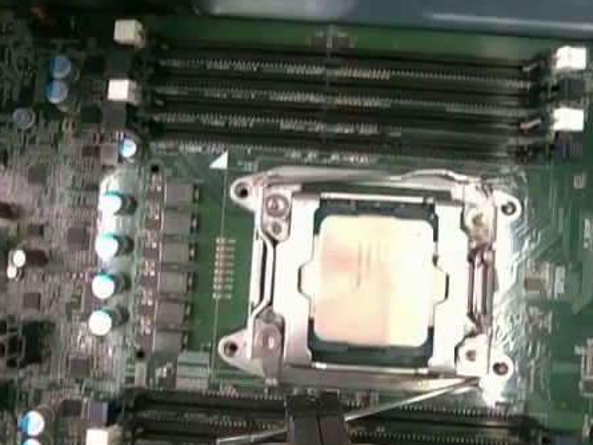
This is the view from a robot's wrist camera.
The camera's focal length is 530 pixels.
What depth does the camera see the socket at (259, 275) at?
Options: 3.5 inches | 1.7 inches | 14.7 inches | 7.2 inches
7.2 inches
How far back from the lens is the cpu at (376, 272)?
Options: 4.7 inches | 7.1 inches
7.1 inches
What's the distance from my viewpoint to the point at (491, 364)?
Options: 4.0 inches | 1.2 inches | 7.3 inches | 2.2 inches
7.3 inches
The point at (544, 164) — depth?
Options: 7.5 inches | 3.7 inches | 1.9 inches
7.5 inches
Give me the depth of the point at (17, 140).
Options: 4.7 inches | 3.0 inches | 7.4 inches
7.4 inches
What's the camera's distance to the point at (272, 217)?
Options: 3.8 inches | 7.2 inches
7.2 inches
